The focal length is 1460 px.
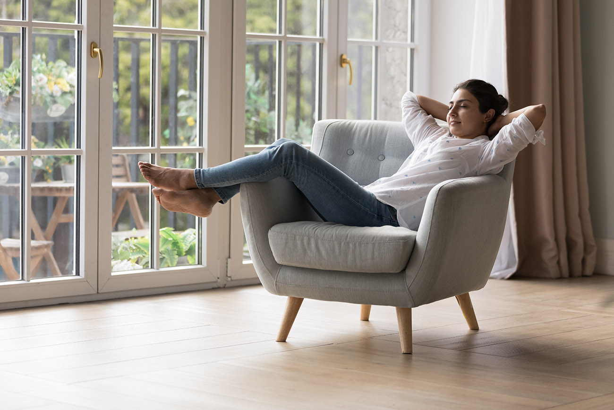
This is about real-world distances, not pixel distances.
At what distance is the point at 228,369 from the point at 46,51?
2.29 metres

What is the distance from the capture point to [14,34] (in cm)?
584

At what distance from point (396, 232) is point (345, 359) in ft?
1.37

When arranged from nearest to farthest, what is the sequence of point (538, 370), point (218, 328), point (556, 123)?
point (538, 370) < point (218, 328) < point (556, 123)

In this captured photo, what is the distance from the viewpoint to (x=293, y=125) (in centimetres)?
746

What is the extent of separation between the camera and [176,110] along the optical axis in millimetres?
6744

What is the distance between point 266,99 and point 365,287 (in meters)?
2.84

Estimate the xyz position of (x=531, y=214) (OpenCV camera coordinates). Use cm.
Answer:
(121, 5, 792)

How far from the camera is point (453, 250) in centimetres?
452

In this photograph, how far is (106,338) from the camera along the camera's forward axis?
4.90 m

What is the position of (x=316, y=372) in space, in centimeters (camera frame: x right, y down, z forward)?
(3, 48, 417)

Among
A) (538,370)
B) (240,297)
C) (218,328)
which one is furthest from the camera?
(240,297)

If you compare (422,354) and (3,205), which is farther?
(3,205)

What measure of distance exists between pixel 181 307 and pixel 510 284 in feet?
6.77

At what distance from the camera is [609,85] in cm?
808

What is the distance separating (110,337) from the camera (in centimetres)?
493

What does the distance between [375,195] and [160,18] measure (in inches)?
72.9

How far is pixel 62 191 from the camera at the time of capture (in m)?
6.15

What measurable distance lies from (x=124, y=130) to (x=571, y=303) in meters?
2.11

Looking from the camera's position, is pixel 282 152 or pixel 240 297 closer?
pixel 282 152

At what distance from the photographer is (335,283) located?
4638 millimetres

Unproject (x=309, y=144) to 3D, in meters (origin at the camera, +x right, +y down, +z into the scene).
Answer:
(0.01, -0.31, 7.61)

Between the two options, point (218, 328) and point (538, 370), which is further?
point (218, 328)
